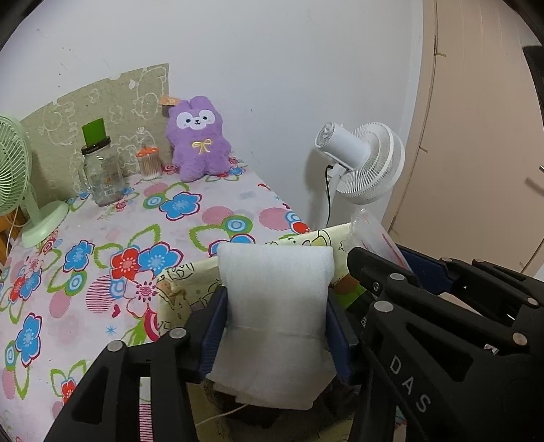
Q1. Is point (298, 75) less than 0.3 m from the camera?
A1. nope

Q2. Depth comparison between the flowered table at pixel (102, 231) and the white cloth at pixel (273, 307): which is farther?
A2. the flowered table

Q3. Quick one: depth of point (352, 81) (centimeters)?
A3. about 65.9 cm

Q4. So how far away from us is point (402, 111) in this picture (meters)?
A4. about 0.848 m

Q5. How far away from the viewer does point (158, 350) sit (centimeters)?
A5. about 5.8 cm

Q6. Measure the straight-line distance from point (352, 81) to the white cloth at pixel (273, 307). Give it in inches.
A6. about 33.2 in

